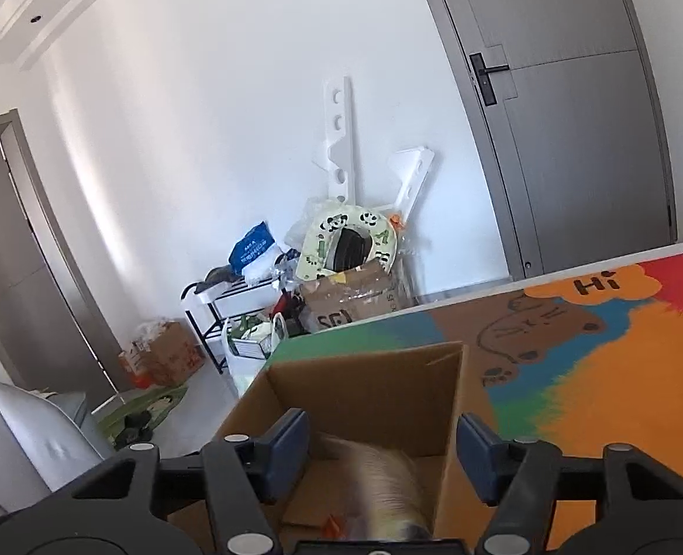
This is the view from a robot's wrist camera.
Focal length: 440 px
**Question:** Which sits further from the lens, the point at (537,172) or the bright mat at (631,374)?
**Answer:** The point at (537,172).

**Question:** How far is the bright mat at (631,374) to the point at (96,172) (m)?
**Answer:** 2.66 meters.

**Question:** Pick the nearer of the point at (96,172) and the point at (306,22).
**Answer:** The point at (306,22).

**Question:** Tell me the distance from the viewpoint to the point at (222,123). Report lengths in m.
**Answer:** 1.94 meters.

**Question:** Which is the far one, the point at (382,148) or the point at (192,314)?
**Answer:** The point at (192,314).

**Question:** what is distance of the point at (140,381) to the camera
Report lengths in m.
**Answer:** 2.47 meters.

